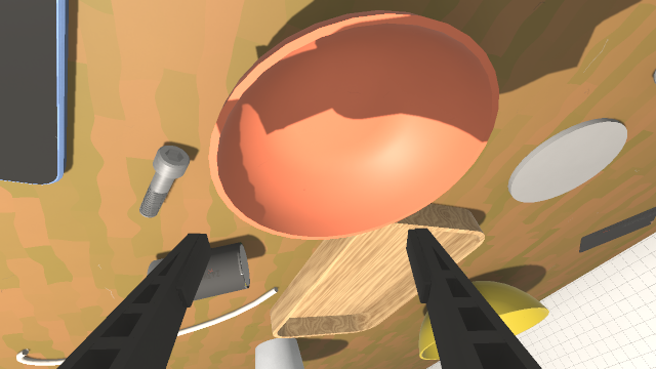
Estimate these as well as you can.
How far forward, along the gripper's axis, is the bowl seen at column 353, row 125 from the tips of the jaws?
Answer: 8.5 cm in the pointing direction.
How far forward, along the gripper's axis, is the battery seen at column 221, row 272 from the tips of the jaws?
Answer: 7.1 cm in the pointing direction.
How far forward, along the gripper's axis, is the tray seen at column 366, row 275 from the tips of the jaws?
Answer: 14.8 cm in the pointing direction.
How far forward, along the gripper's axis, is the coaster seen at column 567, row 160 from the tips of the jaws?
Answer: 14.2 cm in the pointing direction.
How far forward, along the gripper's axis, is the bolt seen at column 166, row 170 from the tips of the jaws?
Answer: 5.4 cm in the pointing direction.
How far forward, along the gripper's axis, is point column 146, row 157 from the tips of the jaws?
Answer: 6.6 cm in the pointing direction.
